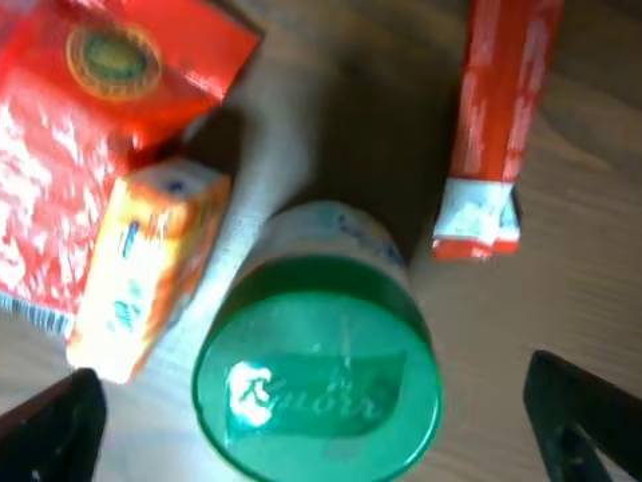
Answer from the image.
does the camera sit more than 21 centimeters from the green lid @ (317, 394)
Answer yes or no.

no

How far away from the viewer does the small orange box @ (147, 268) sit in cm? Number only.

13.7

How far away from the viewer does the thin red stick pack @ (495, 121) sit in cm? Number only.

15.6

What distance separates the red packet @ (39, 147) from the green lid @ (317, 394) in cm? Number only.

12.2

Please estimate how far the thin red stick pack @ (495, 121) lies from the small orange box @ (147, 268). I need it in cm. Number only.

12.9

Could you tell me how far apart the point at (450, 344) and the point at (518, 351) really are in cm? Number only.

3.1

What's the length of the vector from the point at (87, 158) to the point at (373, 454) in cm? Number only.

12.7

